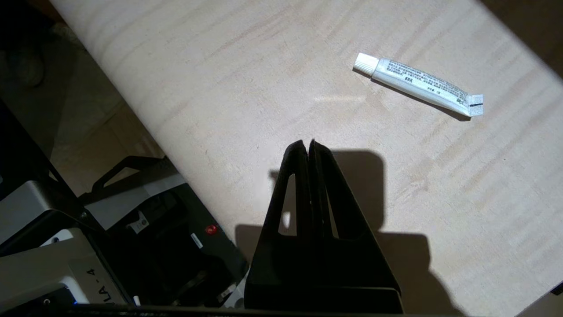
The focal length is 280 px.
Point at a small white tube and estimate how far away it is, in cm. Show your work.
Pixel: (405, 78)
Opposite edges: (356, 60), (482, 109)
Apparent span = √((482 - 356)² + (109 - 60)²) = 135 px
Real span ≈ 7.6 cm
Depth = focal length · real span / apparent span = 280 · 7.6 / 135 = 15.8 cm
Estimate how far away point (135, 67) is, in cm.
19.9
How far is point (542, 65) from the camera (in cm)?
16.3
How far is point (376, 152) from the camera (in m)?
0.170
